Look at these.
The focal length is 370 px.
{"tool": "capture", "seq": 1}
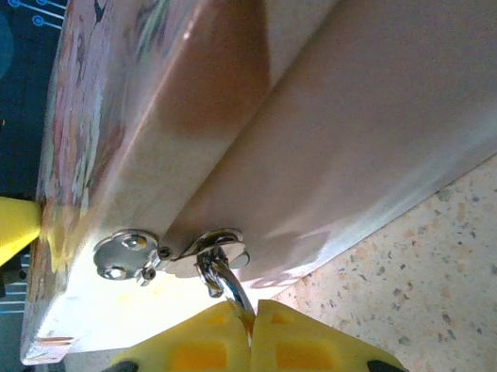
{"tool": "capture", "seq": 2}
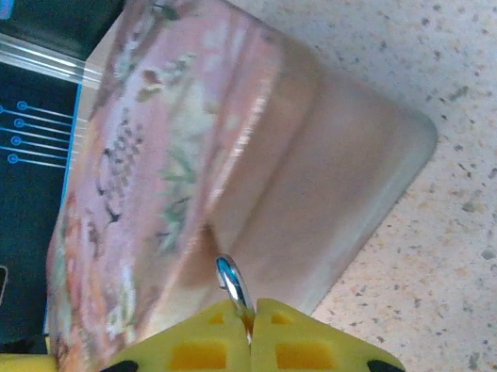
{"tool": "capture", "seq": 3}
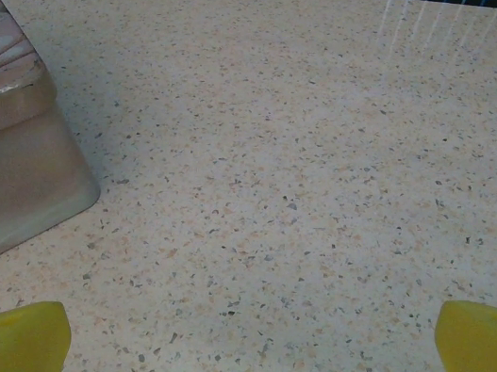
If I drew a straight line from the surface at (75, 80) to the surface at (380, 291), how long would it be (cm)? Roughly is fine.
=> Roughly 26 cm in a straight line.
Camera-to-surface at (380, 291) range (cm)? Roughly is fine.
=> 18 cm from the camera.
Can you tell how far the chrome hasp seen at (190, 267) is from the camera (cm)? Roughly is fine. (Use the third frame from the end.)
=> Close to 10 cm.
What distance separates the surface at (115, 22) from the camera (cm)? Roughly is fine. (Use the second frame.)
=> 60 cm from the camera.
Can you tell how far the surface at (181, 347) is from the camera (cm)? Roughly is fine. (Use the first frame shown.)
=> Looks like 7 cm.
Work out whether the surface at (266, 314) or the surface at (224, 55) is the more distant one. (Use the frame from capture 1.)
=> The surface at (266, 314) is further.
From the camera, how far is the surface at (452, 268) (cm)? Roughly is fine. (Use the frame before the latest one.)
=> Somewhere near 13 cm.
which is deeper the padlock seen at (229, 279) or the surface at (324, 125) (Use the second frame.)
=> The surface at (324, 125), by depth.
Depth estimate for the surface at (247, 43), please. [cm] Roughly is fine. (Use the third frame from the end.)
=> I'd estimate 4 cm.
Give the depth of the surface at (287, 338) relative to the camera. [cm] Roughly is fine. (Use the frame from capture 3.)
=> Estimated at 17 cm.
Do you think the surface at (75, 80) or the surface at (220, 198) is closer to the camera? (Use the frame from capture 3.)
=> The surface at (220, 198) sits closer.
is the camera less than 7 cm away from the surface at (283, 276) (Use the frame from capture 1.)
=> no
